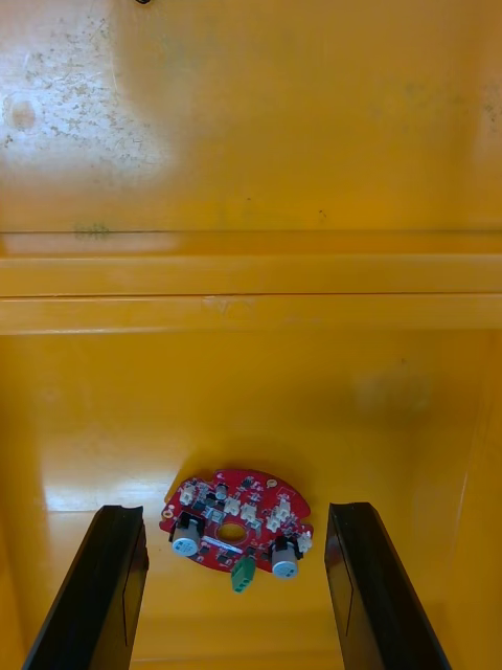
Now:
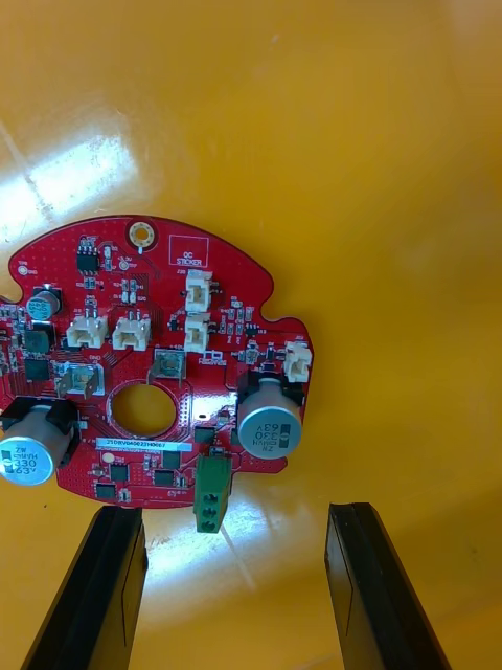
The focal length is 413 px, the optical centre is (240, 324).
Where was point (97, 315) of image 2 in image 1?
[237, 499]
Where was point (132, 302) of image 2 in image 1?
[254, 500]
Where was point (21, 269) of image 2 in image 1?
[218, 475]
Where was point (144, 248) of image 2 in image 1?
[270, 487]
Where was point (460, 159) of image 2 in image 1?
[399, 484]
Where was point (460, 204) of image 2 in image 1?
[391, 499]
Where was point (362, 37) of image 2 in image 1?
[383, 433]
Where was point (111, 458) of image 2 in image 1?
[205, 544]
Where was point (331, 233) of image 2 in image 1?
[337, 491]
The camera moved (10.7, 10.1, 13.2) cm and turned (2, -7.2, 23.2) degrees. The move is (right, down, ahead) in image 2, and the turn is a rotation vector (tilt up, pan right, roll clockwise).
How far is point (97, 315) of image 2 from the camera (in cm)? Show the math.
Same point in image 1: (237, 499)
Lens distortion: small
Without the rotation = (237, 499) rotated by (-2, 7.2, -23.2) degrees = (363, 495)
Shift in x = 363 − 97 = 266 px
Pixels from centre = 363 − 240 = 123 px
Depth = (focal length × move right − pixels from centre × move ahead) / shift = (413 × 10.7 − 123 × 13.2) / 266 = (4419.1 − 1623.6) / 266 = 2795.5 / 266 = 10.5 cm
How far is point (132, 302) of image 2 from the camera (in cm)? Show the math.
Same point in image 1: (254, 500)
Lens distortion: small
Without the rotation = (254, 500) rotated by (-2, 7.2, -23.2) degrees = (380, 490)
Shift in x = 380 − 132 = 248 px
Pixels from centre = 380 − 240 = 140 px
Depth = (focal length × move right − pixels from centre × move ahead) / shift = (413 × 10.7 − 140 × 13.2) / 248 = (4419.1 − 1848) / 248 = 2571.1 / 248 = 10.4 cm
